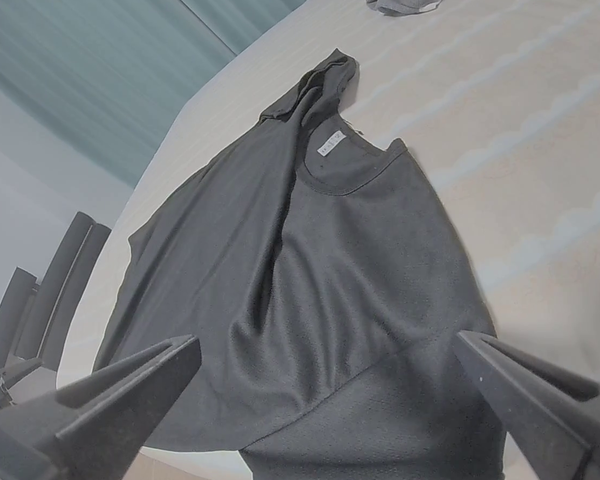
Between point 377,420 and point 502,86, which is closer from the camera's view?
point 377,420

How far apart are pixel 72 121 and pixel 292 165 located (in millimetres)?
2507

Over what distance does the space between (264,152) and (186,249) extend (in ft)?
0.55

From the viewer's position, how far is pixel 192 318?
284mm

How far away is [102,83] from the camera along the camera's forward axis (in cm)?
153.1

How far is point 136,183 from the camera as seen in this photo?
2.36 meters

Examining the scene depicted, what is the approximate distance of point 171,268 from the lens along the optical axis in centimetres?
37.4

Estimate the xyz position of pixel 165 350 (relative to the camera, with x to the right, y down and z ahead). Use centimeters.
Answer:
(-4.3, 3.6, 8.4)

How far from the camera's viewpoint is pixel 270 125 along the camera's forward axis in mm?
394

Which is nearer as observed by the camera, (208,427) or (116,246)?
(208,427)

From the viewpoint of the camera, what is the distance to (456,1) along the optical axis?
253mm

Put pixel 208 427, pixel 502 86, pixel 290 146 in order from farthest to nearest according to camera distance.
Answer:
pixel 290 146 > pixel 208 427 > pixel 502 86

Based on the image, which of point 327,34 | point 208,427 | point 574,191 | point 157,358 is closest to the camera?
point 157,358

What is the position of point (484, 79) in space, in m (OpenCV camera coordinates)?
(0.155, -0.132, 0.180)

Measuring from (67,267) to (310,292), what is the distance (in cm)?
241.1

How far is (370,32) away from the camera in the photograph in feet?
1.16

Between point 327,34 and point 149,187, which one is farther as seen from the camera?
point 149,187

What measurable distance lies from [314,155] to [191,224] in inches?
8.66

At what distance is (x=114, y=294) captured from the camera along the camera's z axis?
524mm

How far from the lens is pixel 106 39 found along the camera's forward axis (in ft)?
4.17

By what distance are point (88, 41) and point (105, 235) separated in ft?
4.84

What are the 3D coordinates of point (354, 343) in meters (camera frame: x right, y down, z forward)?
(0.031, 0.061, 0.159)

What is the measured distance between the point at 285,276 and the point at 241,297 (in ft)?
0.15
